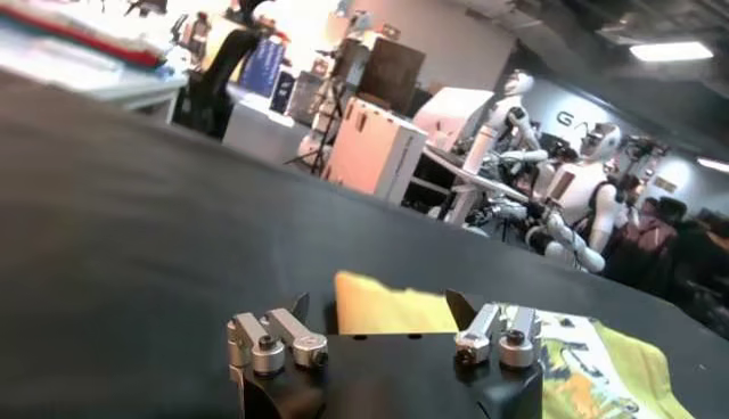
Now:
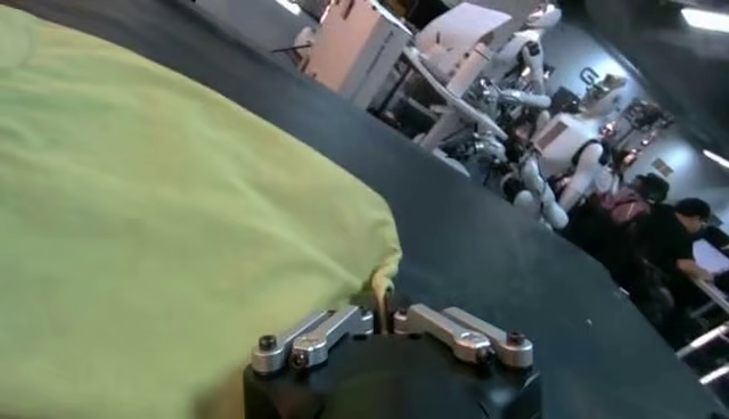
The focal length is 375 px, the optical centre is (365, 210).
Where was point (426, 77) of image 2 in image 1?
[438, 162]
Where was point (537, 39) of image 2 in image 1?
[519, 104]
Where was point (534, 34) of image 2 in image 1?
[515, 101]
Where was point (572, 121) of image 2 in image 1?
[577, 169]
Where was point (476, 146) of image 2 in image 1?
[493, 210]
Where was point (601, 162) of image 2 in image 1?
[618, 200]
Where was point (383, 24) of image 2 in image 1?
[402, 132]
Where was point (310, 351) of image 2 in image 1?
moved
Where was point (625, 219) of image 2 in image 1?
[655, 245]
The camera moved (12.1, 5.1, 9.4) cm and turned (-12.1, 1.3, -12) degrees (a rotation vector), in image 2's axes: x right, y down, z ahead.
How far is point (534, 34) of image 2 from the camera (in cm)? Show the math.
Same point in image 1: (515, 101)
Lens distortion: small
Corrected for the turn = (515, 101) rotated by (12.1, -1.3, 12) degrees = (546, 47)
Parallax in y = 47 - 34 = 13 px
Pixels from centre = 47 - 210 = -163 px
Depth = (focal length * move down - pixels from centre * move ahead) / parallax = (375 * 5.1 - (-163) * 9.4) / 13 = (1912.5 - (-1532.2)) / 13 = 3444.7 / 13 = 265.0 cm
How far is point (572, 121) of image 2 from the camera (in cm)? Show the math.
Same point in image 1: (577, 169)
Lens distortion: small
Corrected for the turn = (577, 169) rotated by (12.1, -1.3, 12) degrees = (585, 134)
Parallax in x = 585 - 572 = 13 px
Pixels from centre = 585 - 365 = 220 px
Depth = (focal length * move right - pixels from centre * move ahead) / parallax = (375 * 12.1 - 220 * 9.4) / 13 = (4537.5 - 2068) / 13 = 2469.5 / 13 = 190.0 cm
